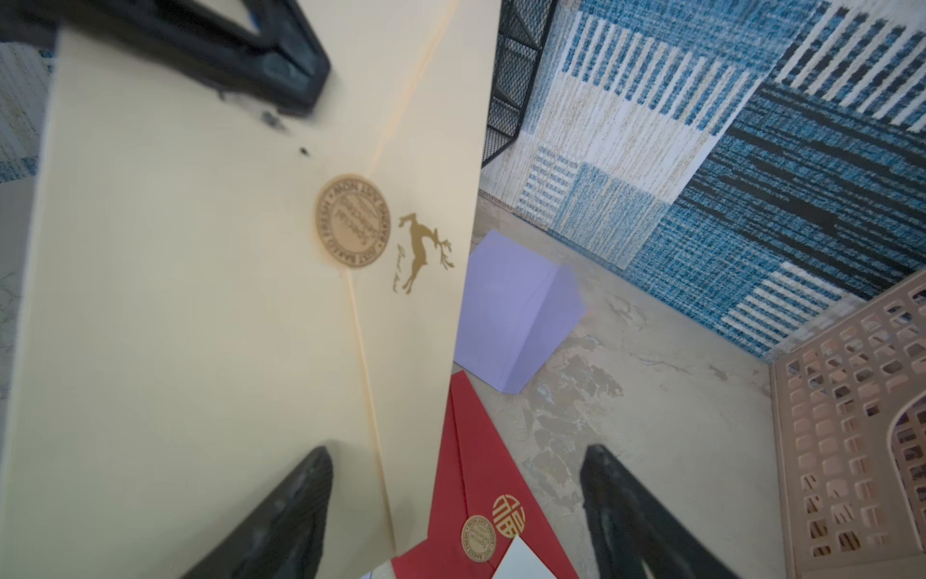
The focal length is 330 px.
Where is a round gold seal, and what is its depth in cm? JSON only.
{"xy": [352, 212], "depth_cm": 9.5}
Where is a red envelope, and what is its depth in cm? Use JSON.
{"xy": [480, 485], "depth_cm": 25.2}
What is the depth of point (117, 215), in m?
0.061
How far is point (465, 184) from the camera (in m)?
0.133
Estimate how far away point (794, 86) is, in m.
0.333
